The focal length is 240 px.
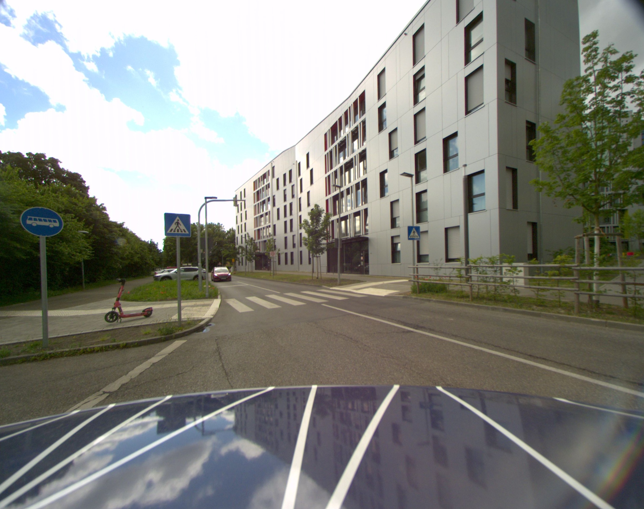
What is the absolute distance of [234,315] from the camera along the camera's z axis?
8176mm

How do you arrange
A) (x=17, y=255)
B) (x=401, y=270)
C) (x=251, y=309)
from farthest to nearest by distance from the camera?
1. (x=401, y=270)
2. (x=17, y=255)
3. (x=251, y=309)

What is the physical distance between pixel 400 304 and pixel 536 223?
1125cm

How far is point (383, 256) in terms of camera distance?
20.8 metres

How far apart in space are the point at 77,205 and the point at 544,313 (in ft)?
93.0

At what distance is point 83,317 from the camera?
314 inches

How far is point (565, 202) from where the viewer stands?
6.44 metres

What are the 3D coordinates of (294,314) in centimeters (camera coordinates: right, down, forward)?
(-93, 199, 788)

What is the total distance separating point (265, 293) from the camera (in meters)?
14.3

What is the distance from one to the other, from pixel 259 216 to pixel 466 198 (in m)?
45.0

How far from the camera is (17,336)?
19.6ft

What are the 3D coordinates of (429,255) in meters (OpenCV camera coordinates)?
(7.15, 0.11, 16.46)

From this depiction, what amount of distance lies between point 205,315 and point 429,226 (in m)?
14.5

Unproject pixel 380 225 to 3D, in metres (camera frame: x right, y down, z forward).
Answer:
(4.97, -2.43, 21.18)

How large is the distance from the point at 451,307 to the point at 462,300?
0.80 meters

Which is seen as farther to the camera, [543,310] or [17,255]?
[17,255]

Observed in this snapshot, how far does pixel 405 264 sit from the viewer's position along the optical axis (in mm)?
18559

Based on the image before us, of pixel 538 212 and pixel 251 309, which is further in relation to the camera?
pixel 538 212

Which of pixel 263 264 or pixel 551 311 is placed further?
pixel 263 264

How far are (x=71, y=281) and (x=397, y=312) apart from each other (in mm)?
24861

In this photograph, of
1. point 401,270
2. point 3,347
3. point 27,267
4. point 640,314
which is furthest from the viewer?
point 401,270

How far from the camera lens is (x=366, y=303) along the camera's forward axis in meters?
9.45

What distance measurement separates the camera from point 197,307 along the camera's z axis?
9598 millimetres
